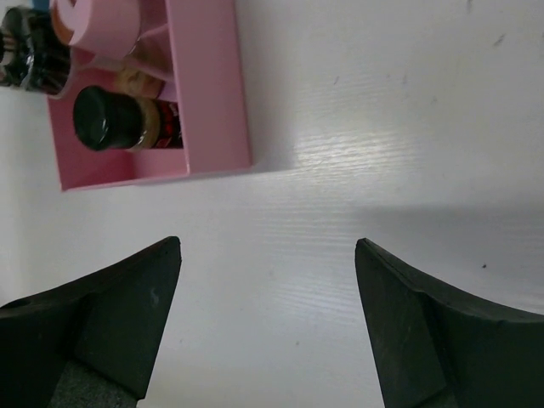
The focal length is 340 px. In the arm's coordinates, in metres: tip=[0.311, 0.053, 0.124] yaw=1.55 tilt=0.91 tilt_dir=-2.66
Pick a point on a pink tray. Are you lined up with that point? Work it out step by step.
Pink tray: pixel (206, 89)
Where the gripper would land if lowered straight down: (351, 215)
Offset right in the picture ~ -0.091 m
Offset up in the picture ~ 0.088 m
Picture right, in the arm's axes = (cos(yaw), sin(yaw)) = (cos(1.55), sin(1.55)) = (0.021, 1.000)
Picture up, in the arm's axes = (-sin(yaw), cos(yaw)) = (-1.000, 0.021)
Move = offset right * picture right + offset up * picture up = -0.091 * (0.021, 1.000) + 0.088 * (-1.000, 0.021) = (-0.090, -0.089) m
Goal = tip + move = (0.311, 0.053) + (-0.090, -0.089) = (0.221, -0.036) m
Length of the move = sqrt((-0.090)**2 + (-0.089)**2) = 0.127 m
Lined up (within 0.02 m)? 0.127 >= 0.02, so no
